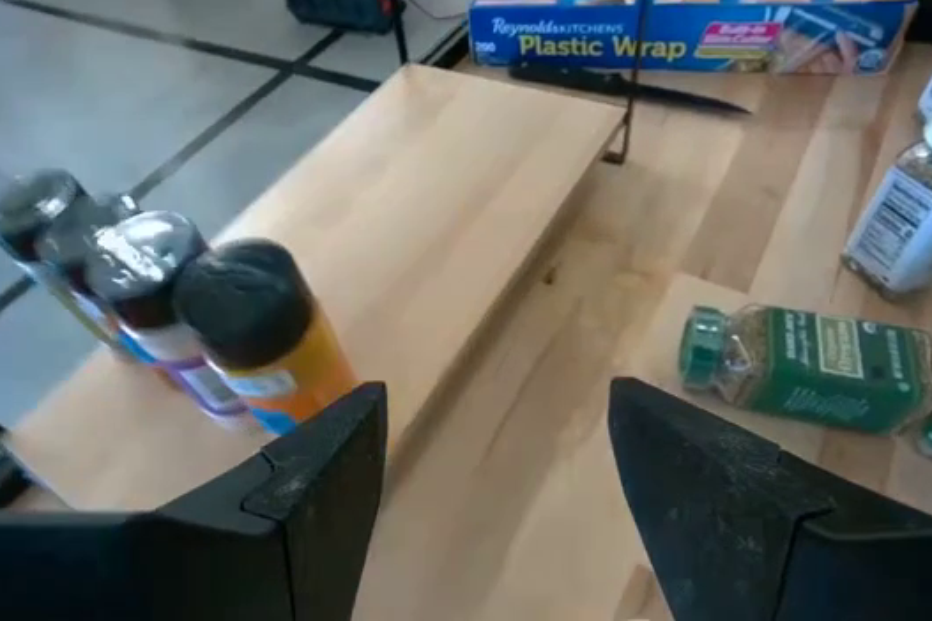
To separate the orange-labelled jar from the gripper, is it good advice to move the orange-labelled jar toward the camera image's right? Format: JSON
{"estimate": "no"}
If the camera were level and pointing due south, would the orange-labelled jar be toward the west or east? Format: JSON
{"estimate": "east"}
